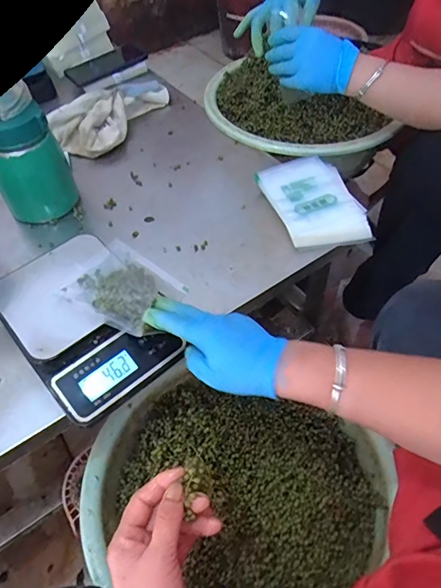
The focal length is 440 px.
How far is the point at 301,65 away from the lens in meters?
0.629

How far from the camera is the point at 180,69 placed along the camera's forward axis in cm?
184.3

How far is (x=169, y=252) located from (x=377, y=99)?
0.373 metres

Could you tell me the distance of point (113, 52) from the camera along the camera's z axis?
961 millimetres

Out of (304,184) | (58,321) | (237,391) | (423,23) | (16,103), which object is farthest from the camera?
(423,23)

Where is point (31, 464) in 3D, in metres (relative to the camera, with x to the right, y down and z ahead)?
(-0.379, 0.342, 0.878)

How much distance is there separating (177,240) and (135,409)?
0.243 meters

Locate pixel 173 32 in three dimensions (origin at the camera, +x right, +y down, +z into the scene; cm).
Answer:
(-20.0, -112.4, 187.7)

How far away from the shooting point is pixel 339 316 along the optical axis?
1.055 m

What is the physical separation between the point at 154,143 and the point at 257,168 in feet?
0.644

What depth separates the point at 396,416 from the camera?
358mm

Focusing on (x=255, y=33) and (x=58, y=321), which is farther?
(x=255, y=33)

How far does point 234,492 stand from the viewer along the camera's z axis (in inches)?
20.41

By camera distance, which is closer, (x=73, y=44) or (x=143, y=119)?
(x=143, y=119)

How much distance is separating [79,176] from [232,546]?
1.932 ft

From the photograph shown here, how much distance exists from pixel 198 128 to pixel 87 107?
20.3 centimetres

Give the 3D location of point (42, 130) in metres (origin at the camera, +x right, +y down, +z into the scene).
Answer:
(-0.237, -0.217, 0.583)

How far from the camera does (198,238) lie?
24.56 inches

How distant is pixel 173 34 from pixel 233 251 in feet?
5.500

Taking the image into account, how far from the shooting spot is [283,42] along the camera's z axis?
636 mm

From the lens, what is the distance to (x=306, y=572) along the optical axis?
1.545 ft

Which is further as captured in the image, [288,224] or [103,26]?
[103,26]

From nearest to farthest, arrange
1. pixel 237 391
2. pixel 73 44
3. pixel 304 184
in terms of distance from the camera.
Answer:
1. pixel 237 391
2. pixel 304 184
3. pixel 73 44
